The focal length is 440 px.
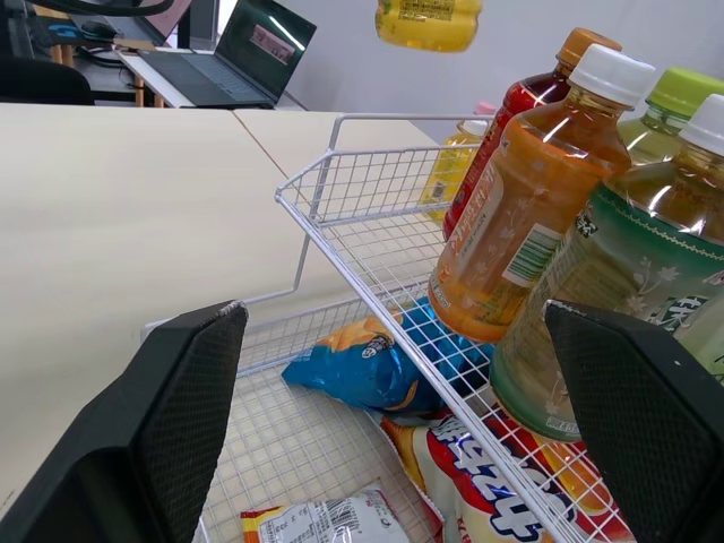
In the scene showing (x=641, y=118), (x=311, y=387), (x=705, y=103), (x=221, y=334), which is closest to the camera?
(x=221, y=334)

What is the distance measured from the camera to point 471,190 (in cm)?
29.0

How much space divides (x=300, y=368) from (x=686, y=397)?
0.30m

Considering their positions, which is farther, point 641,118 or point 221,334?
point 641,118

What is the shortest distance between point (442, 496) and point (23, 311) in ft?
1.13

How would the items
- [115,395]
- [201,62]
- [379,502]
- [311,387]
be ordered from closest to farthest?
1. [115,395]
2. [379,502]
3. [311,387]
4. [201,62]

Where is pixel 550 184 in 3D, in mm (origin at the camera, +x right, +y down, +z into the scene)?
(78, -37, 185)

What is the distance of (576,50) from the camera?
0.751 ft

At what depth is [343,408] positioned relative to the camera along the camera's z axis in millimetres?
352

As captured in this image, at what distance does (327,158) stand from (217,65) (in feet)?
3.73

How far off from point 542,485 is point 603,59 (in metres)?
0.21

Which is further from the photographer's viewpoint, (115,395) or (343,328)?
(343,328)

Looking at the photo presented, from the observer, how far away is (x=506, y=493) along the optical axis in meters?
0.24

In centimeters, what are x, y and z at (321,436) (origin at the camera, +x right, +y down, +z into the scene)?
(-3.3, 12.2, 33.1)

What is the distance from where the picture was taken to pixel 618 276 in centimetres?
15.6

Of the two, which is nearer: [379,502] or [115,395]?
[115,395]

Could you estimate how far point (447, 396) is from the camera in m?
0.17

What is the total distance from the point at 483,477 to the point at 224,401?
0.21 metres

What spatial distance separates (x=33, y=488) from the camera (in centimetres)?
5.3

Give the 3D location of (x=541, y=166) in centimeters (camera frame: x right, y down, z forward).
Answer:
(7.4, -4.5, 18.4)

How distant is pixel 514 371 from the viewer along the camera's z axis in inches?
7.87

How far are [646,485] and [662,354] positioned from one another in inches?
0.81

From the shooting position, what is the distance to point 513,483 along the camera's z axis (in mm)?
150
